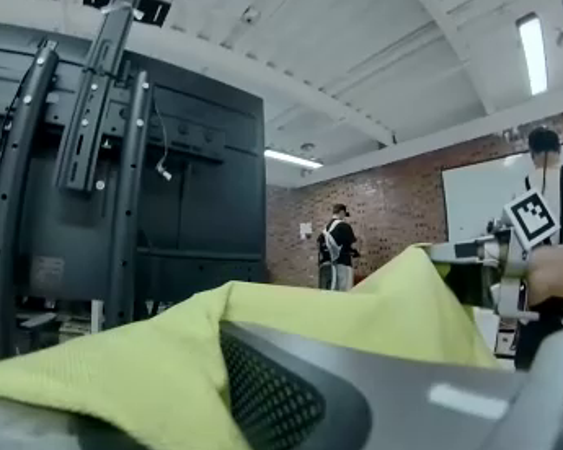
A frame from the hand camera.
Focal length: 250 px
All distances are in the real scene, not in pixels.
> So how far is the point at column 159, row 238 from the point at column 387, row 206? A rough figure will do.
3.7 meters.
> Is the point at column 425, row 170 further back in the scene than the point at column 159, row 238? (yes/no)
Yes.
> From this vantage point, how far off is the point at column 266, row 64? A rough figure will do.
2.2 meters.
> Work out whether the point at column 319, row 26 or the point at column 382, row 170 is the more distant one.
The point at column 382, row 170.
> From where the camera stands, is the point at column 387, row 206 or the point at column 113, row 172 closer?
The point at column 113, row 172.
